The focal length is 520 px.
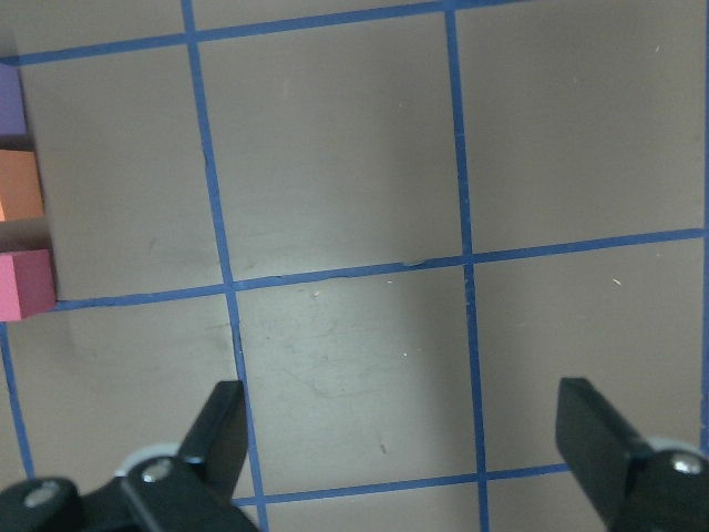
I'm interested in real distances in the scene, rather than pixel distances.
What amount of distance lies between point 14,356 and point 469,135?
51.1 centimetres

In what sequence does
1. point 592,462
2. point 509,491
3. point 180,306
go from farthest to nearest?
point 509,491 → point 180,306 → point 592,462

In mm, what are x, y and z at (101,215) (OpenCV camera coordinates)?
(-257, -48, 508)

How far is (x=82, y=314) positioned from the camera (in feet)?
1.722

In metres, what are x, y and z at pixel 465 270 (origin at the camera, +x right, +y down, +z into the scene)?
(0.103, 0.007, 0.520)

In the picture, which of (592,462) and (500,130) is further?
(500,130)

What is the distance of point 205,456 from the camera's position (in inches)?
4.32

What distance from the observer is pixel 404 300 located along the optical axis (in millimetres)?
525

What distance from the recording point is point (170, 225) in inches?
20.08

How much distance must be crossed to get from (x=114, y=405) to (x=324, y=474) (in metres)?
0.233

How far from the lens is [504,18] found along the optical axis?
0.480 metres

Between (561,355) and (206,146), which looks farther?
(561,355)

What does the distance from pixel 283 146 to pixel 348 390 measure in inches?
10.09

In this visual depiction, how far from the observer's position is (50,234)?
510mm

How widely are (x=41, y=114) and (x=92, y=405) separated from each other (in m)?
0.295

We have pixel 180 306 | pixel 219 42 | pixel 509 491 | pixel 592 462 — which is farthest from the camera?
pixel 509 491

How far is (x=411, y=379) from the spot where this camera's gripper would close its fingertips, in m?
0.391

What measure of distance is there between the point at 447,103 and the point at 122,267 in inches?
14.05

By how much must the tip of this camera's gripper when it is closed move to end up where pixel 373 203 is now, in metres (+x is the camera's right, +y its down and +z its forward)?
(-0.001, -0.098, 0.349)

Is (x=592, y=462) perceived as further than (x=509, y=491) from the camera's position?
No

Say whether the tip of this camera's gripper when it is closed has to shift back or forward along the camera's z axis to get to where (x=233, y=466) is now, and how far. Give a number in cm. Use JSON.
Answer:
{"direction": "back", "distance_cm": 2.9}

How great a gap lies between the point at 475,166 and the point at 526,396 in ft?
0.804

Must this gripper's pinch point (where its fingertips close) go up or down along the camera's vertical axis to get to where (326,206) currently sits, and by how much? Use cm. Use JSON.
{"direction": "up", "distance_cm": 9.5}

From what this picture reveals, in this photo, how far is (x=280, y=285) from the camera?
52.2 cm

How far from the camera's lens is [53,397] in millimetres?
540

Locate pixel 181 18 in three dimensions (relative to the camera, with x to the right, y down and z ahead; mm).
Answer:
(-168, -227, 477)

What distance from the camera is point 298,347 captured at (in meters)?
0.533
